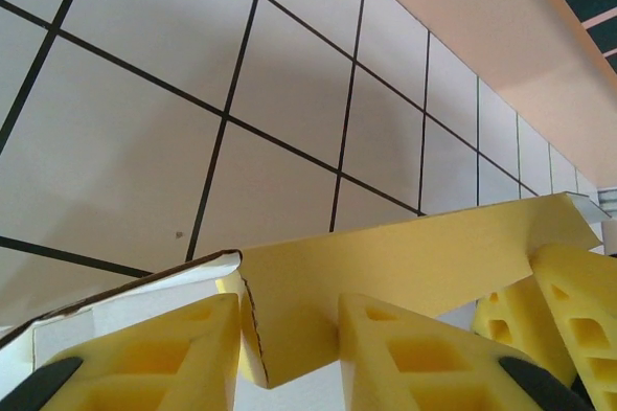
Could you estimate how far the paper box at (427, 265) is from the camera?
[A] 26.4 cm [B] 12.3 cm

B

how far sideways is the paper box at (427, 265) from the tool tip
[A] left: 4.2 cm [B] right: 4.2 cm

B

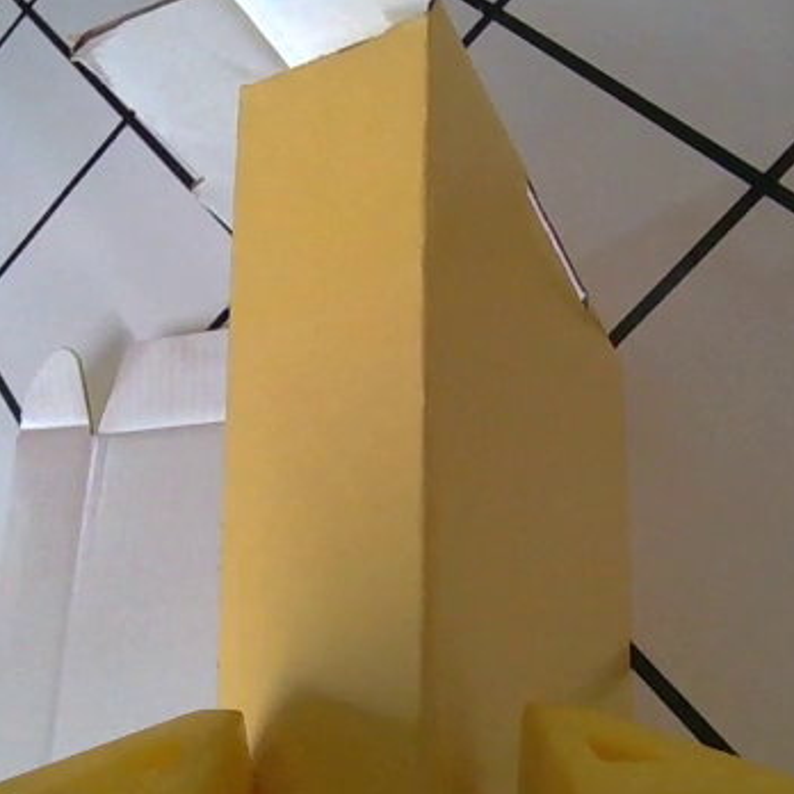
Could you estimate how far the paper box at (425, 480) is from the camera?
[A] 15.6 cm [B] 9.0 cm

B

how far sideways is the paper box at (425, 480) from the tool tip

Right: 0.4 cm

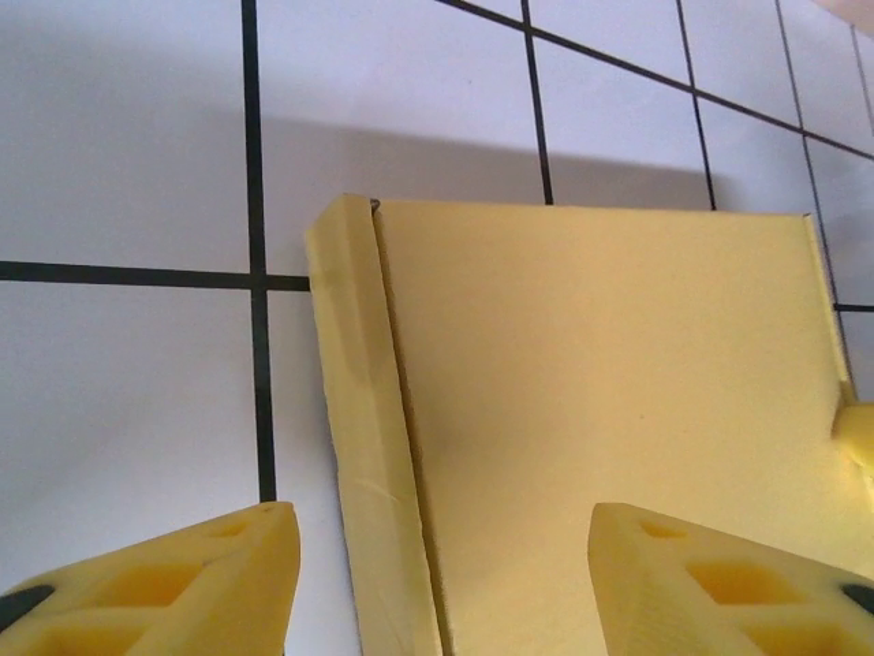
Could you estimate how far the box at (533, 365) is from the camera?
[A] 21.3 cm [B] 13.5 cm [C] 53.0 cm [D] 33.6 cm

B

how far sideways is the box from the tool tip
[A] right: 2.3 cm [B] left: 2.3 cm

A

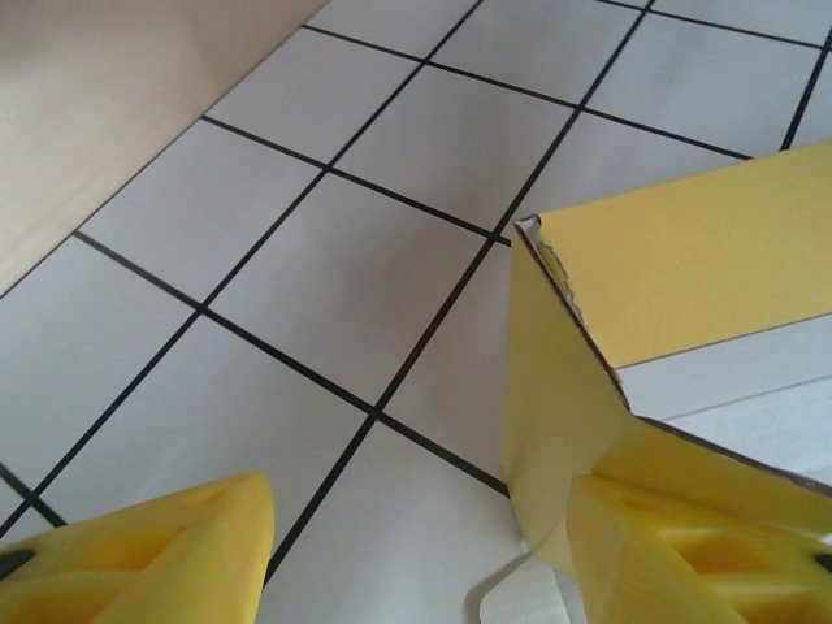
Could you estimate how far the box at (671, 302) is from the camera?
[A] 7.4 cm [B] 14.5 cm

A

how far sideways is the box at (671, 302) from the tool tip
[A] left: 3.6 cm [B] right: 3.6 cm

B

